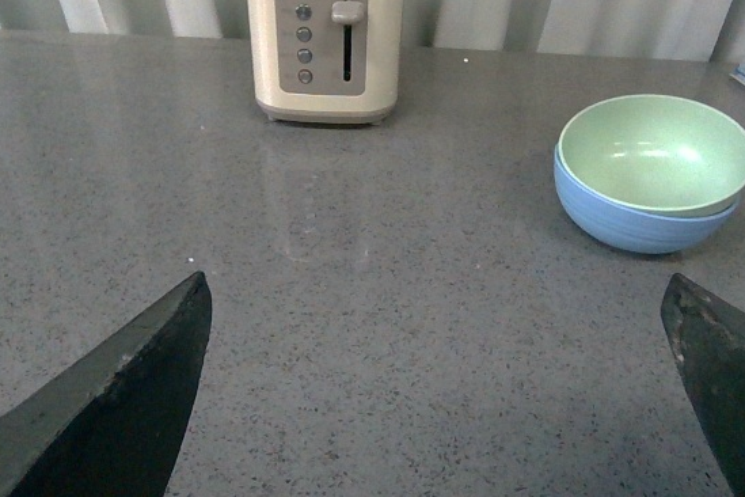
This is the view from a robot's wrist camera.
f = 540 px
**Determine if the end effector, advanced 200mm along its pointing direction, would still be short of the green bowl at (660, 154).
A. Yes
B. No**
A

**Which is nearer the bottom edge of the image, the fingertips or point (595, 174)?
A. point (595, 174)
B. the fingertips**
B

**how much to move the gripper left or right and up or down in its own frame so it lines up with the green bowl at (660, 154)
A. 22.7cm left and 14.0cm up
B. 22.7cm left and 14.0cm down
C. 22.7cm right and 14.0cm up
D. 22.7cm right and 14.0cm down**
D

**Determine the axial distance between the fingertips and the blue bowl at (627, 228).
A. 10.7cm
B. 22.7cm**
B

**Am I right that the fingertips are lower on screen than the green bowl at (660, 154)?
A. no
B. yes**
B

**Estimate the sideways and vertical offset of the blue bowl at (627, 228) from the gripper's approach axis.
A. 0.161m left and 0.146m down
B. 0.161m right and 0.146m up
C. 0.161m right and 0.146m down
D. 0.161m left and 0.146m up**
C

